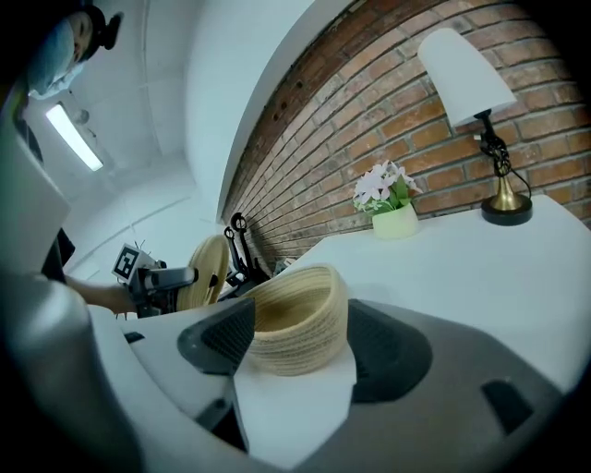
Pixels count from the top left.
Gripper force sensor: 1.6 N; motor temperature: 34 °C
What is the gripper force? 1.6 N
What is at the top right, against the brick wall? A table lamp
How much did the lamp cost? The photo doesn't show what the lamp cost, so I can't tell.
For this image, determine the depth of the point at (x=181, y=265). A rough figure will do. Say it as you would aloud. Two hundred one centimetres.
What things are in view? A woven basket between gripper fingers, a round woven lid held by another gripper, a potted plant with pale flowers, a lamp, a white table, a brick wall, a ceiling light and part of a person.
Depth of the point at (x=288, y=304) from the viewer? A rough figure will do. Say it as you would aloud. Twenty-five centimetres.
